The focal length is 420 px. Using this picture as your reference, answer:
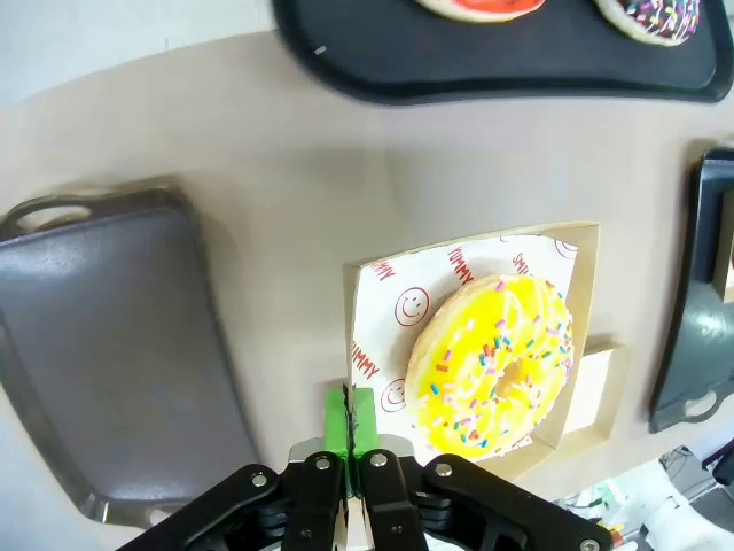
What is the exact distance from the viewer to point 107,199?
11.31 inches

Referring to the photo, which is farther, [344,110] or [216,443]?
[216,443]

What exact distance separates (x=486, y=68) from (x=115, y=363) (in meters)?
0.414

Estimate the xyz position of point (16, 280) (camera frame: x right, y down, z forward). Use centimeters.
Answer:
(-31.9, -0.3, 29.4)

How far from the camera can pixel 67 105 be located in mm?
258

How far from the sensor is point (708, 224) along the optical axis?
0.351 metres

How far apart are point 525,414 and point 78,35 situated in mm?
411

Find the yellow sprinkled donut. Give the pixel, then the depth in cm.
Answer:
(494, 362), 16.4 cm

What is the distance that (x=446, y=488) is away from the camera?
0.293 ft

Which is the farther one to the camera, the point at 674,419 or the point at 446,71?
the point at 674,419

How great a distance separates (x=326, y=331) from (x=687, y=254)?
0.410m

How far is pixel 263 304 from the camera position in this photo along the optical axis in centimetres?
34.0

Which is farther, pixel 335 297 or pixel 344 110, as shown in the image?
pixel 335 297

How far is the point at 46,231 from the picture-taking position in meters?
0.286

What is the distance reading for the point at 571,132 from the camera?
32.6 cm

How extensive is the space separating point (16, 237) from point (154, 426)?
8.86 inches

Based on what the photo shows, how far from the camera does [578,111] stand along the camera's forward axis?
1.051 feet

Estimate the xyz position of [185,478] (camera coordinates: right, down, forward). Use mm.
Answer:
(-188, 209, 389)
